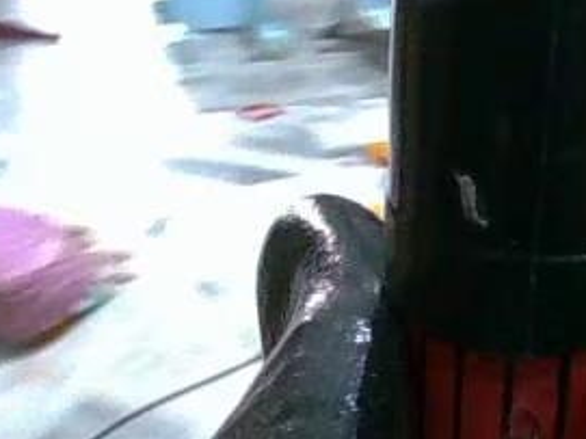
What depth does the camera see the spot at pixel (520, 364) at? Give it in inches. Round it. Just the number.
3

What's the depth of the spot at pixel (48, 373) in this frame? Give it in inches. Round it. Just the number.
54

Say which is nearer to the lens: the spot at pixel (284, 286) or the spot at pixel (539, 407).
spot at pixel (539, 407)

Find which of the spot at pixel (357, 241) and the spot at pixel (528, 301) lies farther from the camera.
spot at pixel (357, 241)

